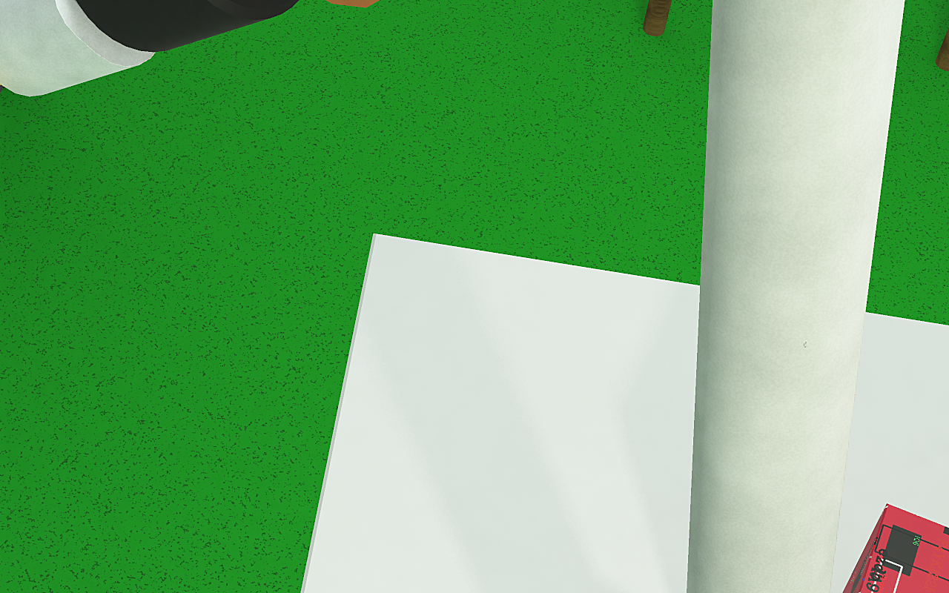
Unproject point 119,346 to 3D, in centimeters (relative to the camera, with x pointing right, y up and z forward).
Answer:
(-36.8, -5.2, 192.3)

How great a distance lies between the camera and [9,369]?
188.7cm

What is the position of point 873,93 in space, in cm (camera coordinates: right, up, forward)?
(10.2, 5.2, 47.6)

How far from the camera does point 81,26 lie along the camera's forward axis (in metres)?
0.65

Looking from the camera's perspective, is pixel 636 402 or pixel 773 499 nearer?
pixel 773 499

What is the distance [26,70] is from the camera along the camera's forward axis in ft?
2.22

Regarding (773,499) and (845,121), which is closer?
(845,121)

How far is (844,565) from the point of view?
3.317 ft

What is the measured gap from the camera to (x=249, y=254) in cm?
202.6

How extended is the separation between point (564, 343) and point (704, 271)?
55.5 centimetres

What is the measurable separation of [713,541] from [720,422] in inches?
2.19

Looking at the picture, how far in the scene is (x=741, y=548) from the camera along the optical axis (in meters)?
0.59

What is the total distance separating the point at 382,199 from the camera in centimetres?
210.4

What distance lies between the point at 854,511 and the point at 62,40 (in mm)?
566

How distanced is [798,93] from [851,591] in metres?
0.42

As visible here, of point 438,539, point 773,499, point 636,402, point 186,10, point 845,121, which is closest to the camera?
point 845,121

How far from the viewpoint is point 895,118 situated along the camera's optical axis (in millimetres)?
2294

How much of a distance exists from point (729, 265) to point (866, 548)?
365 millimetres

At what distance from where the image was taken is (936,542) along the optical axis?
2.682ft

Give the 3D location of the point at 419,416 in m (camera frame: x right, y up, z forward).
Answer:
(-0.031, -0.068, 1.044)

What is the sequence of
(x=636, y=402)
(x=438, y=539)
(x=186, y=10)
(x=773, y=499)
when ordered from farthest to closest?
1. (x=636, y=402)
2. (x=438, y=539)
3. (x=186, y=10)
4. (x=773, y=499)

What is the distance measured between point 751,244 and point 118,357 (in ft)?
4.84

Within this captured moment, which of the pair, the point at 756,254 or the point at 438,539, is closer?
the point at 756,254
